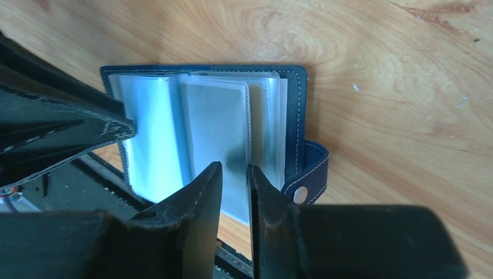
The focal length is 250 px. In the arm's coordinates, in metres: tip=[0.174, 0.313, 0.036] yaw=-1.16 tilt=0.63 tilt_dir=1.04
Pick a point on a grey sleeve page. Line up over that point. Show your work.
Grey sleeve page: pixel (214, 128)
Going straight down, the gripper lands at: (239, 162)
Error right in the image ≈ -0.019 m
Error up in the image ≈ 0.019 m
Image right, in the arm's axes = (cos(yaw), sin(yaw)) = (cos(-1.16), sin(-1.16)) = (0.399, -0.917)
Image up, in the arm's axes = (-sin(yaw), cos(yaw)) = (0.917, 0.399)
Move = error right × image right + error up × image up = -0.019 × (0.399, -0.917) + 0.019 × (0.917, 0.399) = (0.010, 0.025) m
New position = tip + move = (0.174, 0.313) + (0.010, 0.025) = (0.184, 0.338) m
Length of the move = √(0.010² + 0.025²) = 0.027 m
Already lined up (within 0.02 m)? 0.027 ≥ 0.02, so no
